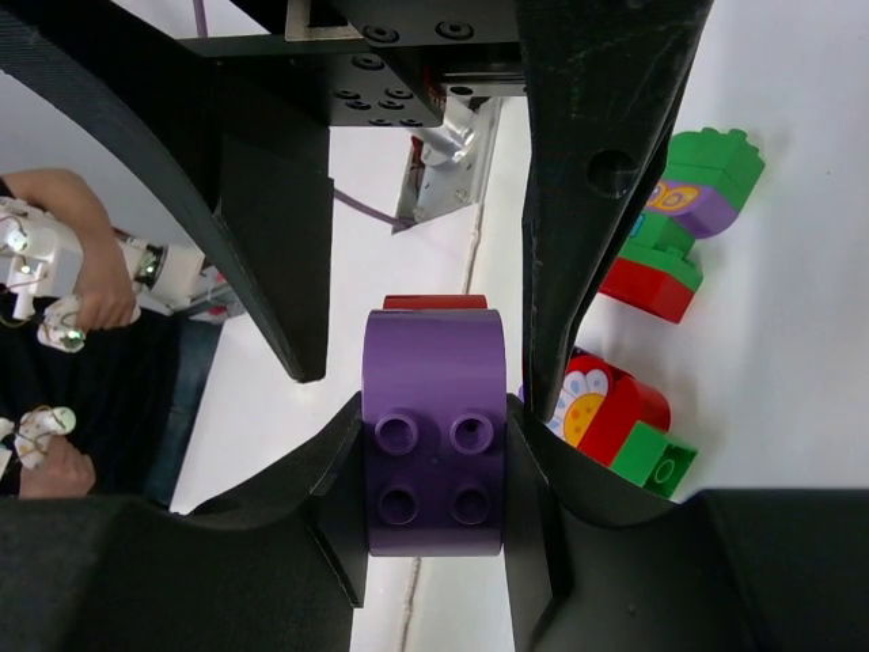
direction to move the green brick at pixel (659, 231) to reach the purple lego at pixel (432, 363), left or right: left
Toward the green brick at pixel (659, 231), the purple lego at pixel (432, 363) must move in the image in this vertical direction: up.
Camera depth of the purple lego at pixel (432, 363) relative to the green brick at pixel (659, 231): closer.
